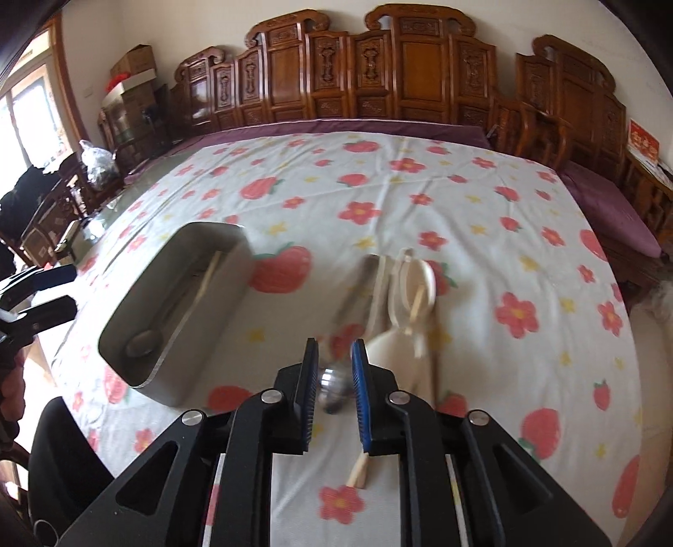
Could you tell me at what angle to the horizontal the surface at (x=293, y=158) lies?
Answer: ~0°
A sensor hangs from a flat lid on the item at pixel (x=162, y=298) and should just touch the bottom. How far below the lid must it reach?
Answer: ~53 millimeters
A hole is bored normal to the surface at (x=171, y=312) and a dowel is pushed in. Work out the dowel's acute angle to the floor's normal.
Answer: ~1°
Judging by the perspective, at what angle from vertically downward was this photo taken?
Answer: ~42°
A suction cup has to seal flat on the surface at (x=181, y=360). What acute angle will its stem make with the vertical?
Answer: ~88°
